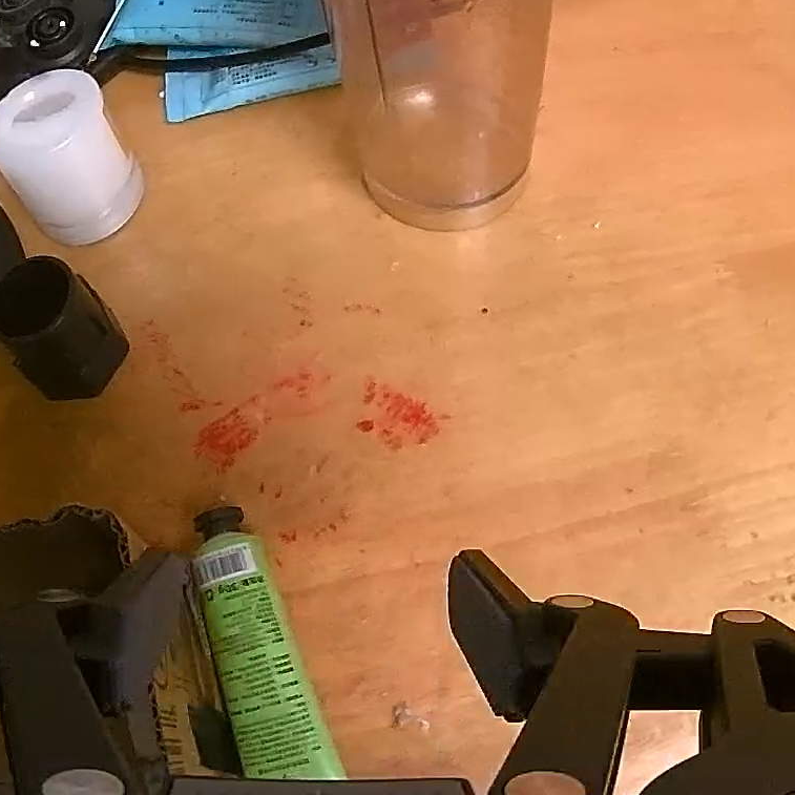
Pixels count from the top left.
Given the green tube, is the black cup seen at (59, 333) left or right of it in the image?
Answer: Left.
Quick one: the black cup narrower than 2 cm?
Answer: No.
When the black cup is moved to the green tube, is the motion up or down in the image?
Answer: Down.
